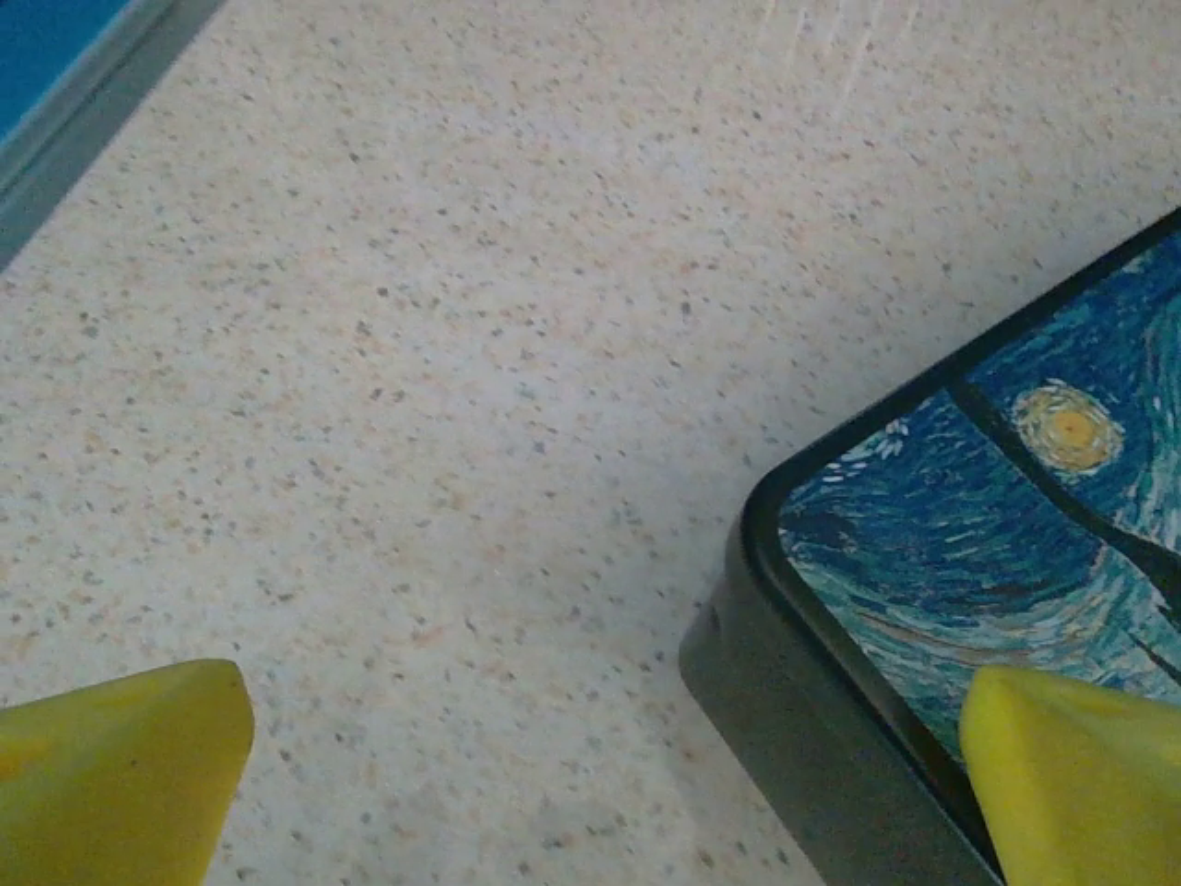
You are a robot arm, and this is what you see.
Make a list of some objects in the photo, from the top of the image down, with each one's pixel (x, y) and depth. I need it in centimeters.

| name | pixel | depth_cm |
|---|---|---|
| blue tray | [72, 71] | 30.8 |
| blue tray | [1017, 501] | 11.9 |

